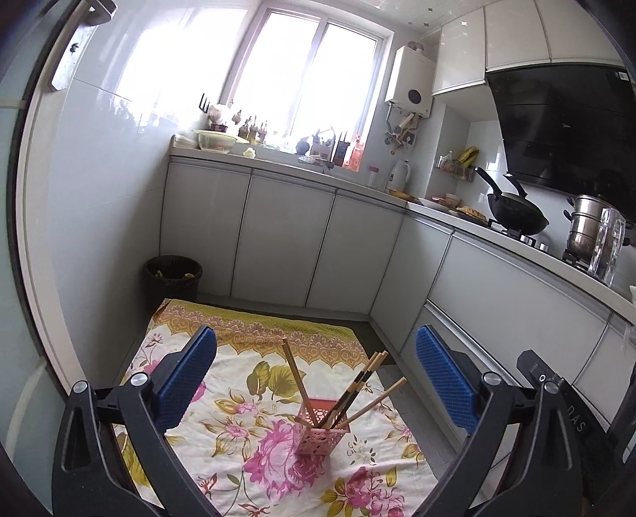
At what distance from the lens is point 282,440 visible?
1.195 feet

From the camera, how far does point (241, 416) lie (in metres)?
0.391

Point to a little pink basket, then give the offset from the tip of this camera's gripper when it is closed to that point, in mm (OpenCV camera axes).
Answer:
(318, 435), offset (0, 248, 193)

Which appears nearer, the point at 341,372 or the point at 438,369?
the point at 438,369

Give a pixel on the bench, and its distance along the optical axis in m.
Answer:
(437, 212), 0.974 m

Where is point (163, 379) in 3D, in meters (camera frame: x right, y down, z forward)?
(-0.055, 0.042, 0.067)

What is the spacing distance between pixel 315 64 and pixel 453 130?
1125 millimetres

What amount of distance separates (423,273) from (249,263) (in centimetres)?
82.0

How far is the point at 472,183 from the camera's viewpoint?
136.7 cm

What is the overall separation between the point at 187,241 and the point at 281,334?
2.294ft

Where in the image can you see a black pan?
(516,216)

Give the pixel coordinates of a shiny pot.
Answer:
(586,226)

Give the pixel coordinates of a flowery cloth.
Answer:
(254, 469)

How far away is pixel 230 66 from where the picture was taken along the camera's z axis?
126.3 cm

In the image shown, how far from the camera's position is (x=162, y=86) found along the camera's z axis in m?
0.563

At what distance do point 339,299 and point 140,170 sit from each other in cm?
115.4

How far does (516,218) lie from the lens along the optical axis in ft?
2.486

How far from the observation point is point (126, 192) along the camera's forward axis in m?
0.591

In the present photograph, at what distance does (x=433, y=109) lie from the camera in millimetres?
1412

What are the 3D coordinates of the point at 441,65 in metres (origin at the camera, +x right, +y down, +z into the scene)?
(0.842, -1.324, 1.112)

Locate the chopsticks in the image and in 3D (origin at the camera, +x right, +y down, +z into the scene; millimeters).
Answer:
[357,388], at (65, 208, 358)

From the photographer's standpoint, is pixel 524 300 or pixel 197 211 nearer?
pixel 524 300

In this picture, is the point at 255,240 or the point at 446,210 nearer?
the point at 255,240
